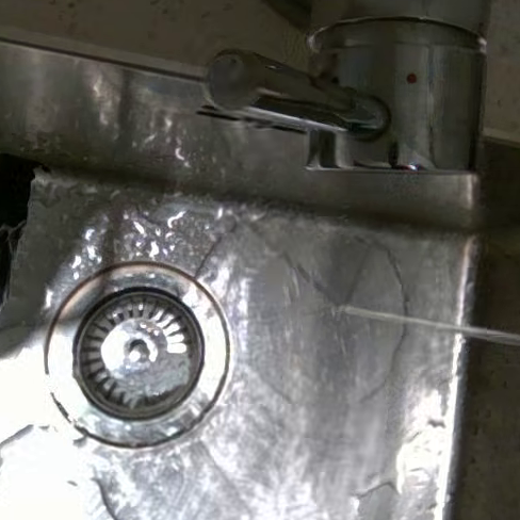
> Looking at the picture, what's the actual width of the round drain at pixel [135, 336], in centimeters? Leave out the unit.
11.4
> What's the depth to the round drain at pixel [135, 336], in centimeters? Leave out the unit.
44.2
